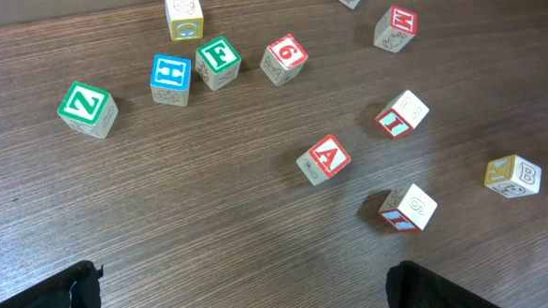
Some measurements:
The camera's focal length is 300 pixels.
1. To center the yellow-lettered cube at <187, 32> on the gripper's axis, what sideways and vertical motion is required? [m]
Left: 0.06 meters, up: 0.06 meters
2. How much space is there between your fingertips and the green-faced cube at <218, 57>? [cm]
About 22 centimeters
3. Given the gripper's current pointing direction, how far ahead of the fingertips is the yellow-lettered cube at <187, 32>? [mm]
About 246 millimeters
